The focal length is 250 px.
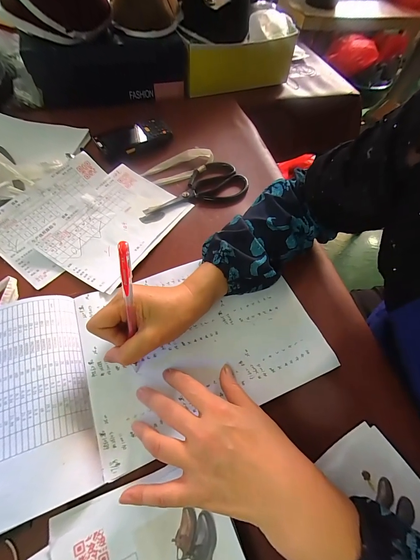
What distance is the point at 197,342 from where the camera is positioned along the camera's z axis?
322 mm

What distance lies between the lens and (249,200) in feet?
1.476

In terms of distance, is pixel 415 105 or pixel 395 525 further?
pixel 415 105

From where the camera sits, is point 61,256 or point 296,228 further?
point 61,256

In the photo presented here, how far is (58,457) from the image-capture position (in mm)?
232

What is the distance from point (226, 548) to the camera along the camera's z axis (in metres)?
0.222

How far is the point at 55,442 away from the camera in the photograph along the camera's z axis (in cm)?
23.6

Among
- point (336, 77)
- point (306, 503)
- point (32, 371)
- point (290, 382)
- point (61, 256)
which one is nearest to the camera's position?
point (306, 503)

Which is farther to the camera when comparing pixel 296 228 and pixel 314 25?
pixel 314 25

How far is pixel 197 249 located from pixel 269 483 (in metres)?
0.290

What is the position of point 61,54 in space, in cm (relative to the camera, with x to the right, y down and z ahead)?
(-29.7, -44.9, 50.1)

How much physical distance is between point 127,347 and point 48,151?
0.516 m

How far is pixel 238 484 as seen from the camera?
0.637 feet

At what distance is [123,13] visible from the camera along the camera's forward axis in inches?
22.09

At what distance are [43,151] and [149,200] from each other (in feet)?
1.006

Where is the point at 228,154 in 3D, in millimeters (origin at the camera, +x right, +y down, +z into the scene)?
(36, -249, 500)

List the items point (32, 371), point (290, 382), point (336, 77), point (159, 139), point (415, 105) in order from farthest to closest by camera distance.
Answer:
point (336, 77) > point (159, 139) > point (290, 382) > point (32, 371) > point (415, 105)

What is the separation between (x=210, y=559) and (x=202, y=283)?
0.251 meters

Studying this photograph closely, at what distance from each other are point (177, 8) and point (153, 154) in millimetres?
373

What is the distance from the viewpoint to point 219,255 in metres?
0.305

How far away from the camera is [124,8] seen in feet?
1.804

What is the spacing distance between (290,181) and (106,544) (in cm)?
42.4

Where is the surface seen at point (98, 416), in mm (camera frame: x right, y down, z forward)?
(-120, 147, 270)
